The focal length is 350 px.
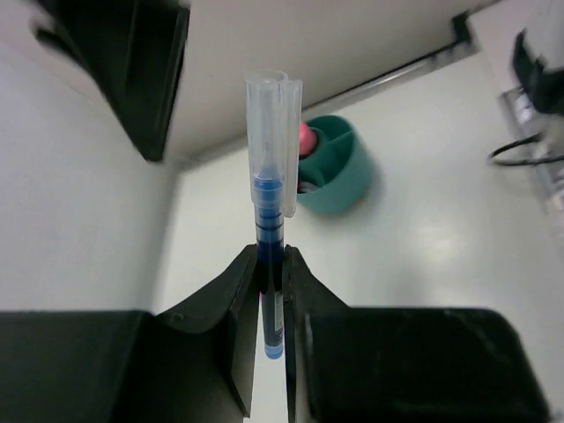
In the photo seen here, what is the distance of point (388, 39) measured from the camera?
664mm

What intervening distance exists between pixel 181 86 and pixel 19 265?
471 mm

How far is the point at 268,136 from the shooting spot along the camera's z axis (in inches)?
3.57

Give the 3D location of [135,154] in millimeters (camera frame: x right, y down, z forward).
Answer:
(-385, -147, 883)

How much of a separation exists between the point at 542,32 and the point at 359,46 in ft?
1.33

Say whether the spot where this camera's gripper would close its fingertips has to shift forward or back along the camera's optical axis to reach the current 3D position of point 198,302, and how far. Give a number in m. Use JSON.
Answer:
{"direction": "back", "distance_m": 0.063}

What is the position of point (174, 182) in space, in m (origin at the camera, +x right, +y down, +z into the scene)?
(-0.267, -0.070, 0.833)

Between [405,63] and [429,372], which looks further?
[405,63]

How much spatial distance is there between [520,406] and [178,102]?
2.840 feet

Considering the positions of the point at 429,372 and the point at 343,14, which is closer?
the point at 429,372

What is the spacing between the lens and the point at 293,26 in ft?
2.11

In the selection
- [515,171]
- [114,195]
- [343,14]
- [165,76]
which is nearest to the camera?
[165,76]

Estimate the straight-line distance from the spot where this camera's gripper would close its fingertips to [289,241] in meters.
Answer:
0.44

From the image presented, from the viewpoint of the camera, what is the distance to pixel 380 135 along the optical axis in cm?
60.1

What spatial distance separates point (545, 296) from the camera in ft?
1.27

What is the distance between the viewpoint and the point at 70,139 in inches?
28.85

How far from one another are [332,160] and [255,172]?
1.466 feet

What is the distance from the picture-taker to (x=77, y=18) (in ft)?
0.53

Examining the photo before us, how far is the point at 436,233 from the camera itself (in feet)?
1.57

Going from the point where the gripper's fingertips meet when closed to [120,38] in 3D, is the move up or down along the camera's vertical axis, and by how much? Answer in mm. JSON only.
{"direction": "up", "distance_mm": 104}

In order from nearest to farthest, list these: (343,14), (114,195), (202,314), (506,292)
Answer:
(202,314), (506,292), (343,14), (114,195)

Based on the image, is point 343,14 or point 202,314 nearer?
point 202,314

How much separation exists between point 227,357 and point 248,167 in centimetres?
67.4

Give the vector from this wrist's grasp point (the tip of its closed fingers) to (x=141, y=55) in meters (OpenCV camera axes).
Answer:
(-0.066, -0.097, 0.024)

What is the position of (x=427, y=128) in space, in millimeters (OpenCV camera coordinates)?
(232, -137, 561)

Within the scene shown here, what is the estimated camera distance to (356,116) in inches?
25.46

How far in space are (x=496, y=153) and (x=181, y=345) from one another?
0.54 metres
